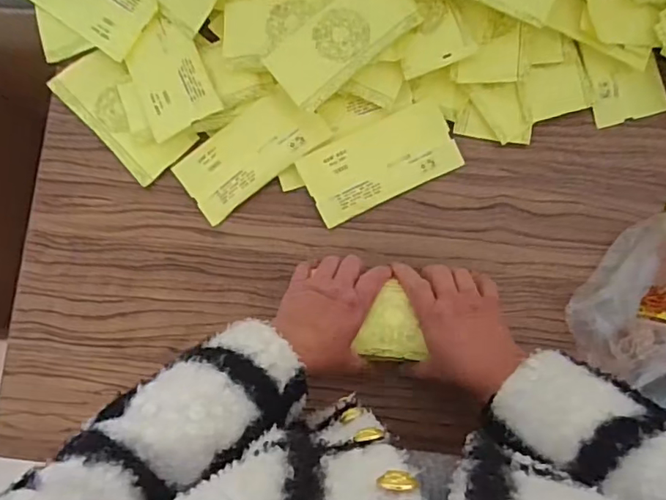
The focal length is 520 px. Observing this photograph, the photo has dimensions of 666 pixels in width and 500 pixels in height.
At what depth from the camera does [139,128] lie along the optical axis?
62.7 centimetres

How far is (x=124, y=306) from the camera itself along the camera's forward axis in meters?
0.620

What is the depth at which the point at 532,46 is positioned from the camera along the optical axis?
1.921ft

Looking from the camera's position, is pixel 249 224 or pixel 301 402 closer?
pixel 301 402

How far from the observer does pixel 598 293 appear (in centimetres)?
52.1

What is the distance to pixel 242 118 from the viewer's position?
0.618 meters

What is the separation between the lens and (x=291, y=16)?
59.0cm

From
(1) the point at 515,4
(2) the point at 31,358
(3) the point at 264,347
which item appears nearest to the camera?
(3) the point at 264,347

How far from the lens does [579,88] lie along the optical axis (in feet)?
1.966

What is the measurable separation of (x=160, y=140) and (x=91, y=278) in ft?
0.601

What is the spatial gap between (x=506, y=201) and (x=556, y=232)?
0.066 meters

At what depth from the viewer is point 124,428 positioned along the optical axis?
0.360 metres

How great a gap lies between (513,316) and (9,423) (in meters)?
0.581

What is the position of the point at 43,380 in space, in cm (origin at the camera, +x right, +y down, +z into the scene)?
(-33.1, 14.9, 60.9)

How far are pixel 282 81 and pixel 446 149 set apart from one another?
19.9 cm

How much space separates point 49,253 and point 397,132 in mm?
436

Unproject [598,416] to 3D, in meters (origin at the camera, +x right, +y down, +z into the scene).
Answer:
(0.193, 0.121, 0.371)

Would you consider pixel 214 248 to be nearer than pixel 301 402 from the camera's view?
No

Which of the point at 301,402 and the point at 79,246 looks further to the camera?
the point at 79,246

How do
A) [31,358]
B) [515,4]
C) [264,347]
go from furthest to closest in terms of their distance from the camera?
[31,358]
[515,4]
[264,347]

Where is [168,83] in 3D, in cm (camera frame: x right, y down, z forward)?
(-19.0, -19.2, 61.9)

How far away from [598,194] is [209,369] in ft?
1.530

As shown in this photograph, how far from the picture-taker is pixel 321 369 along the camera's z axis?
48.3 centimetres
